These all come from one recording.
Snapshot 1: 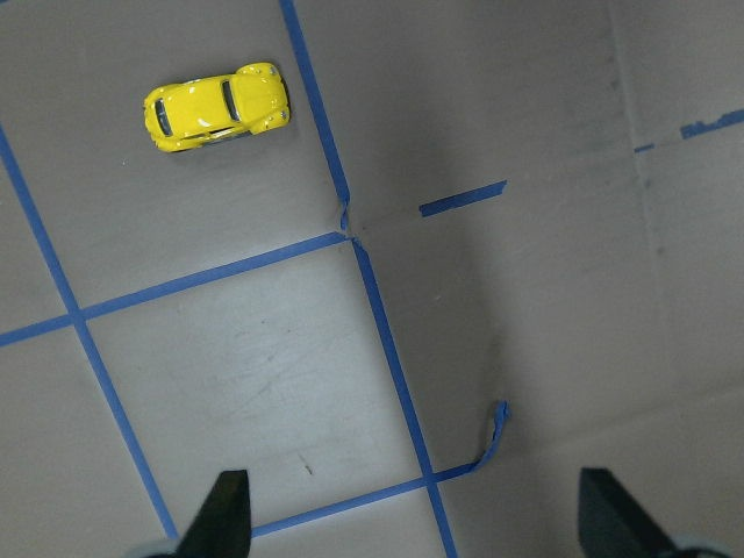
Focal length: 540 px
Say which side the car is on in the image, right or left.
left

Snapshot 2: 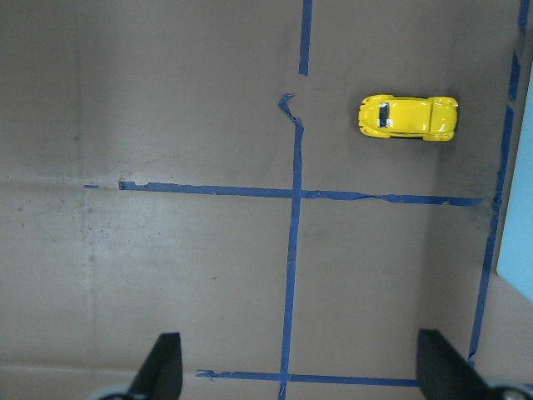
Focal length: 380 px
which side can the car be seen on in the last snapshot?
right

